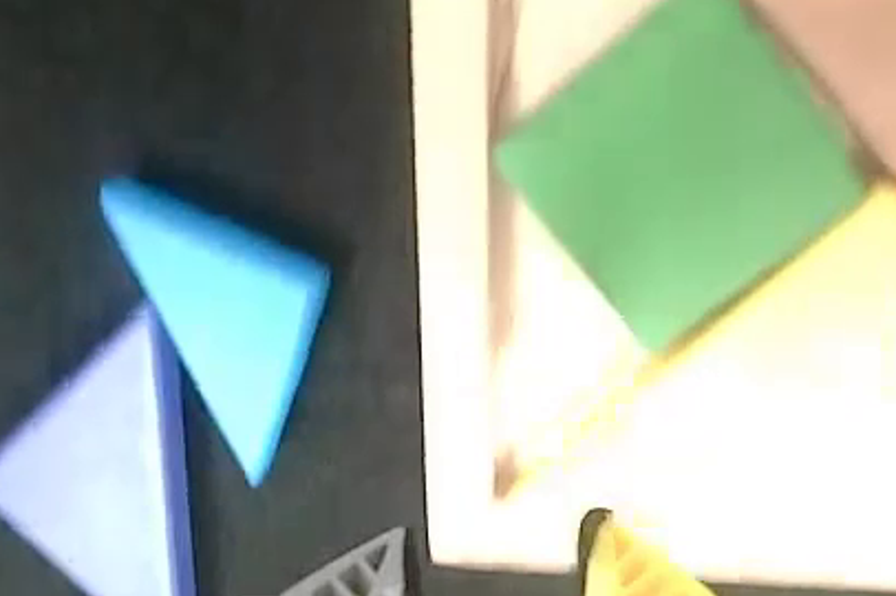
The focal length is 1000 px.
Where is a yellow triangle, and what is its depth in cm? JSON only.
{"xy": [848, 424], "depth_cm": 14.6}
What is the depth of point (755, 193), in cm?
13.6
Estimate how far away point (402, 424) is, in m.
0.159
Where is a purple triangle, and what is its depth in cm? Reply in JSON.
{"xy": [104, 477], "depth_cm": 16.2}
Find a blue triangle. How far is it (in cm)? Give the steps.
Pixel: (228, 301)
Opposite edges: (171, 338), (316, 259)
Size in the image = √((316 - 171)² + (338 - 259)²) = 165 px
True size ≈ 2.5 cm
Distance from the camera = focal length × true size / size in the image = 1000 × 2.5 / 165 = 15.2 cm
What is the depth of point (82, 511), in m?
0.165
